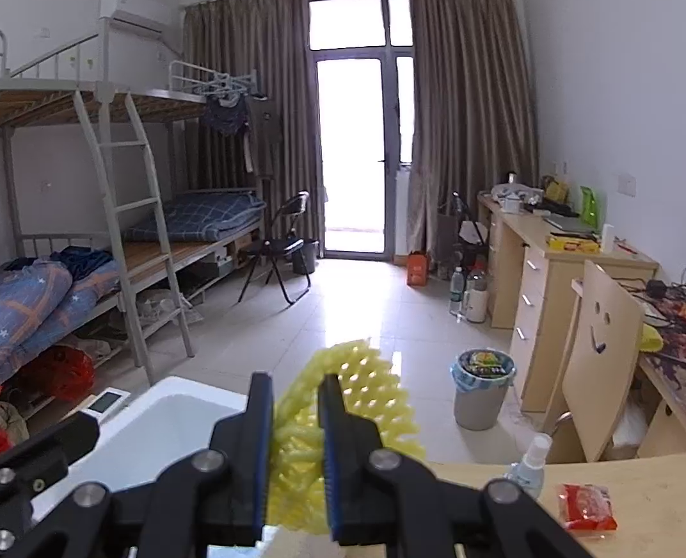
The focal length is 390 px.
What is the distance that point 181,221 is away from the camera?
297.1cm

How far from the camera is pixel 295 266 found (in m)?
3.288

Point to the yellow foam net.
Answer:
[351,393]

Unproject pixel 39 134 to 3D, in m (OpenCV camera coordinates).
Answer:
(-2.019, -1.007, 1.937)

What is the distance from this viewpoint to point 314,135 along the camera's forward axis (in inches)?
135.14

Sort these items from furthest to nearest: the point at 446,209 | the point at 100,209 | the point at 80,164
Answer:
the point at 446,209
the point at 100,209
the point at 80,164

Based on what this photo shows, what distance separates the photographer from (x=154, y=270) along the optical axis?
6.321 feet

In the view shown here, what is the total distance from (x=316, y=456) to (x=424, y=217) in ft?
11.187

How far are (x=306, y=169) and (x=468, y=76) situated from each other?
1.722 metres

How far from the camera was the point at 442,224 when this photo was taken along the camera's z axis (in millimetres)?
3056

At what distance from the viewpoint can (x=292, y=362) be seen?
2039mm

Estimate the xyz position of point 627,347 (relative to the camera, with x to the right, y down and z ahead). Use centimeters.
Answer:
(60.0, 13.6, 65.1)

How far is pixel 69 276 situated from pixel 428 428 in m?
1.664

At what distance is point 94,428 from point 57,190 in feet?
9.455

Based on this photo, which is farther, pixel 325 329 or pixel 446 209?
pixel 446 209

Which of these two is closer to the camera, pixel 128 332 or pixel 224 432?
pixel 224 432

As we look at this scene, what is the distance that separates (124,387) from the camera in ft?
5.541

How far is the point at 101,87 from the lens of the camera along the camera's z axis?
4.624 feet
